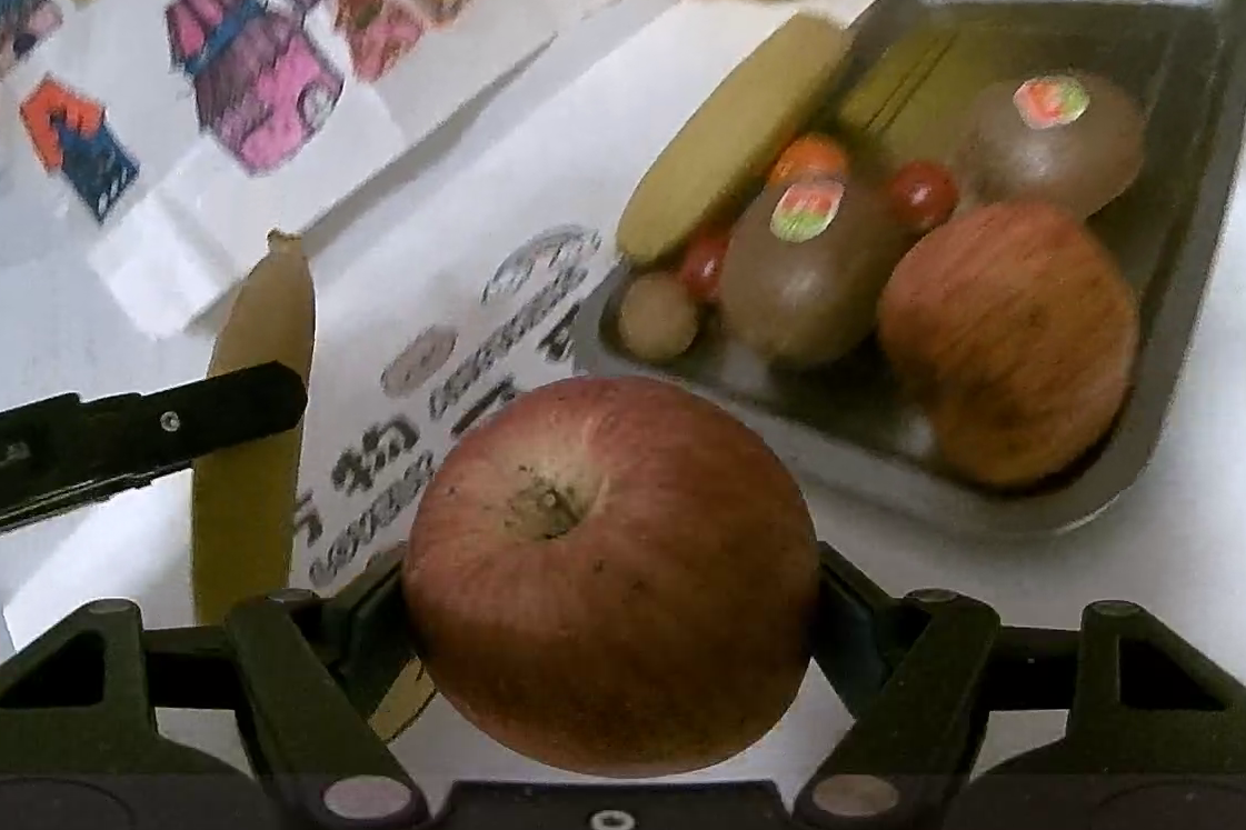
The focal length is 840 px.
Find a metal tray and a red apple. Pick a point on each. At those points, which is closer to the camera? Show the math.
Metal tray: pixel (1205, 213), depth ≈ 19.7 cm
Red apple: pixel (609, 575), depth ≈ 9.8 cm
Depths: 9.8 < 19.7
Closer to the camera: red apple
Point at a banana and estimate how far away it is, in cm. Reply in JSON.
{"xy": [747, 138], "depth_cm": 28.1}
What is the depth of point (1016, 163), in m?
0.222
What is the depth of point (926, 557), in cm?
19.3
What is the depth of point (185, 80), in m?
0.374
